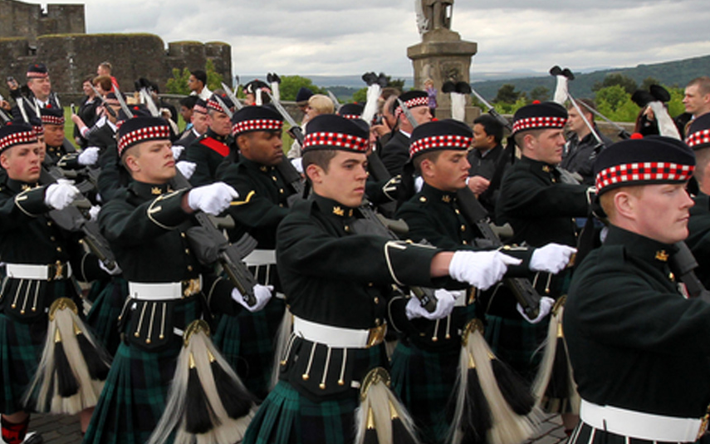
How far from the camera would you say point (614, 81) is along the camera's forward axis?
22916 millimetres

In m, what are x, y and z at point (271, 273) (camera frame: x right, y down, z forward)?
(-0.58, 0.35, 6.21)

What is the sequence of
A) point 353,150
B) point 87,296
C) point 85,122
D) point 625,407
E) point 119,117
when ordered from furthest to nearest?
point 85,122 > point 119,117 > point 87,296 > point 353,150 > point 625,407

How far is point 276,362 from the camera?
589 centimetres

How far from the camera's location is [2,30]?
192 ft

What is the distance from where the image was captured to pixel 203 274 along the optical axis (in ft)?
18.4

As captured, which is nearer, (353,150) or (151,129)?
(353,150)

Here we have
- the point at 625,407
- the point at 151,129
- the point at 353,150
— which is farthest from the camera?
the point at 151,129

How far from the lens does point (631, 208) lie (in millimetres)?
3218

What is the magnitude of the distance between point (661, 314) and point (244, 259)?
3296 mm

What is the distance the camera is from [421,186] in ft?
17.9

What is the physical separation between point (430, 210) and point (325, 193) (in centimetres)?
128

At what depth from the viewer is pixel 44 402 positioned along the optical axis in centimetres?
538

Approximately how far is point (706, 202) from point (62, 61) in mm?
46832

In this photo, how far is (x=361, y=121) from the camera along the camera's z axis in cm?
406

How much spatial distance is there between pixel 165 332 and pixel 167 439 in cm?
63

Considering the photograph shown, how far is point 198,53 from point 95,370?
138ft

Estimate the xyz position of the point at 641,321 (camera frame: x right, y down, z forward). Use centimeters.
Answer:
(84, 30, 289)

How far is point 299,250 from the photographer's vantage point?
148 inches

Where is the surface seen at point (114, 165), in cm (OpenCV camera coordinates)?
(-203, -49, 758)

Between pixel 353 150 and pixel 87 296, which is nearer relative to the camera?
pixel 353 150

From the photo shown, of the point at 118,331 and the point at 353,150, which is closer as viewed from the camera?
the point at 353,150

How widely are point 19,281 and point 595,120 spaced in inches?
298
